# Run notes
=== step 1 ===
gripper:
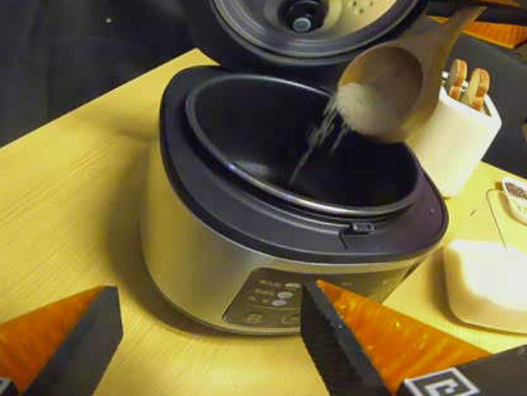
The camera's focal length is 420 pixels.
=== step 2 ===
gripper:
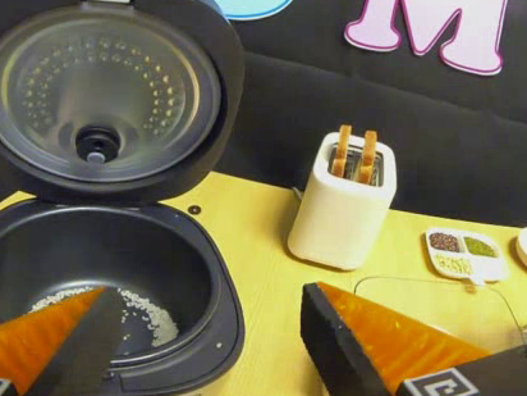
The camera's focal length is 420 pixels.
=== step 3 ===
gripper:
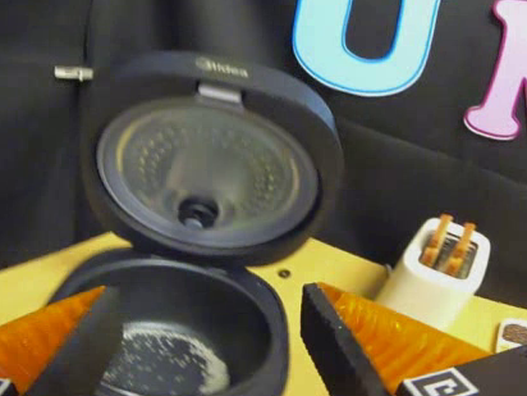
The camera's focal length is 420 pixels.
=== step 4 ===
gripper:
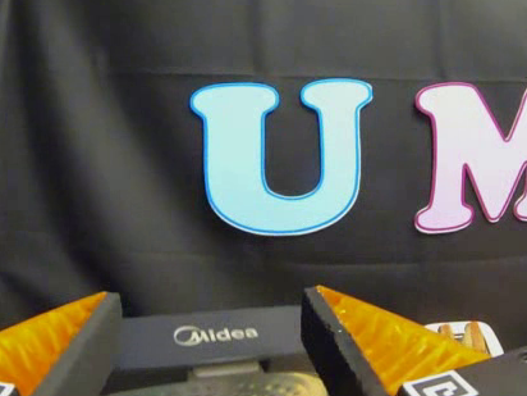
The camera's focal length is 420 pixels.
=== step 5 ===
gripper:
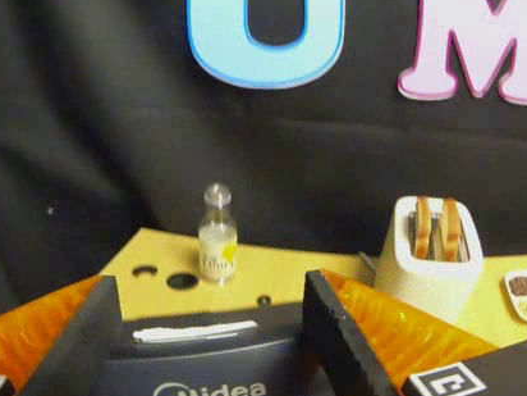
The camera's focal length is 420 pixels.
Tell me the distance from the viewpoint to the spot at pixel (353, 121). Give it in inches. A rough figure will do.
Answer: Roughly 28 inches
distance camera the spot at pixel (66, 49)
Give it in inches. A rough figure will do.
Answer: Roughly 26 inches
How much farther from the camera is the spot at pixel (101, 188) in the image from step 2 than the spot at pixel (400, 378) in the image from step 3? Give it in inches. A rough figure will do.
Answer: 11 inches
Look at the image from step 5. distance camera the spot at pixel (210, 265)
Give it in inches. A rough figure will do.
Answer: Roughly 26 inches
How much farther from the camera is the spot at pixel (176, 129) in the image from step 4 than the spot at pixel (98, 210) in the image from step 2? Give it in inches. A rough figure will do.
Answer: 14 inches
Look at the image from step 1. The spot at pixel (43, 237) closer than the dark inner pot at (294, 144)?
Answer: Yes
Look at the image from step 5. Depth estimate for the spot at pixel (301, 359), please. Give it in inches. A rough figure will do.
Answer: Roughly 6 inches
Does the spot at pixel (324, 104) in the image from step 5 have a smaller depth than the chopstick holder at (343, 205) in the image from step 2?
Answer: No
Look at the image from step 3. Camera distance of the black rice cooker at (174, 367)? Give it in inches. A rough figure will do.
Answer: Roughly 17 inches
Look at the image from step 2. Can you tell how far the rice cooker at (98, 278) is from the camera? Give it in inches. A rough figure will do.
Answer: Roughly 16 inches
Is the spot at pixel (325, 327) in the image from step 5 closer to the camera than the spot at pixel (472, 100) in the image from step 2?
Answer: Yes
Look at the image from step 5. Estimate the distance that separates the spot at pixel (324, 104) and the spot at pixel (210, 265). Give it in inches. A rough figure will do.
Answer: Roughly 14 inches
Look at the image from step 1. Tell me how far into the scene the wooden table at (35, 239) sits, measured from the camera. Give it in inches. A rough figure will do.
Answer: Roughly 13 inches
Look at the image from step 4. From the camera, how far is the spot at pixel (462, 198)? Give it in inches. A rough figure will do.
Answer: Roughly 27 inches
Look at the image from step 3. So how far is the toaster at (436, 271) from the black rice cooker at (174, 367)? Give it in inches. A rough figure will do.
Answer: Roughly 15 inches
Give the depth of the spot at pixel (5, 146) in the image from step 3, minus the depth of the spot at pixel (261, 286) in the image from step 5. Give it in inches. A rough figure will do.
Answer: 6 inches
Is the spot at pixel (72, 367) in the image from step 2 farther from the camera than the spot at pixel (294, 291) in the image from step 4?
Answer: No
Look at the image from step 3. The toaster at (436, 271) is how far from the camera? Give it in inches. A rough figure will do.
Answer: Roughly 21 inches
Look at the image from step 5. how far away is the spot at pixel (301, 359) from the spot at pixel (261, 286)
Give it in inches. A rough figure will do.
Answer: Roughly 21 inches
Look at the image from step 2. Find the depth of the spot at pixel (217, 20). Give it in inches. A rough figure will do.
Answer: Roughly 10 inches
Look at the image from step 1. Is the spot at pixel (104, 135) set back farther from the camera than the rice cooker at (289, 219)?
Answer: Yes
